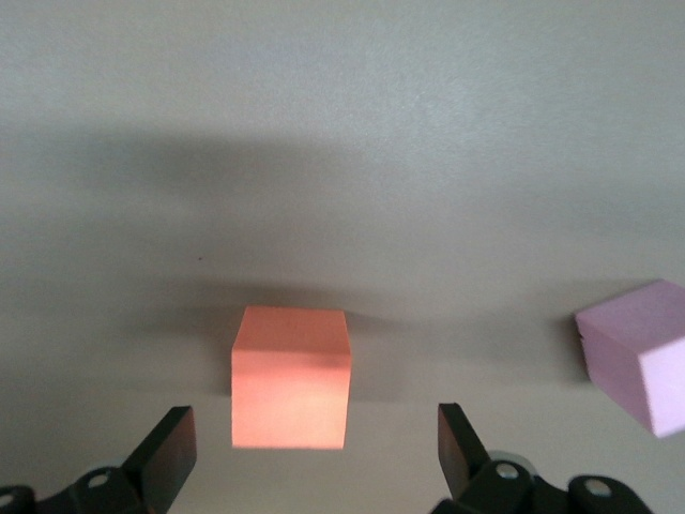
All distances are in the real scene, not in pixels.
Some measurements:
> Between the point at (350, 24) and the point at (446, 327), what's the distance?
~191 millimeters
> Between the point at (364, 235) and the point at (92, 73), what's the distance?
~173 millimeters
> Between the point at (520, 392) and the point at (460, 270), what's the distance?
~106 millimeters
> I want to know how far the point at (460, 270) is from the camera.
~264 millimeters
> What's the z-distance of the point at (92, 73) from the camera?
~219 millimeters
> What is the distance between the camera and the point at (145, 150)?
~232 millimeters
